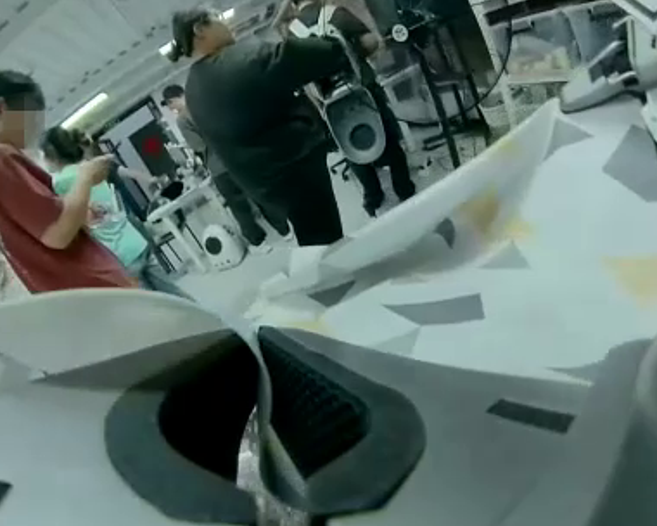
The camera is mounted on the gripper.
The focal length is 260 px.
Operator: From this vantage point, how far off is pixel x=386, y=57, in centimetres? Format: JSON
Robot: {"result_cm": 232}
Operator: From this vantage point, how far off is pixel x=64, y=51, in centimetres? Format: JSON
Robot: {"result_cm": 128}
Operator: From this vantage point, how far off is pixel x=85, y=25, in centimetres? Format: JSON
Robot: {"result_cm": 118}
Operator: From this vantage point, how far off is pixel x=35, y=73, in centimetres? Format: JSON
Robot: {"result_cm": 120}
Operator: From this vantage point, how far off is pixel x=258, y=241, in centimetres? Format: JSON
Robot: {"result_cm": 225}
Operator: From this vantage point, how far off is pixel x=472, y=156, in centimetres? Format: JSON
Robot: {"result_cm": 198}
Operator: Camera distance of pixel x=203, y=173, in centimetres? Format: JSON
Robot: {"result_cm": 218}
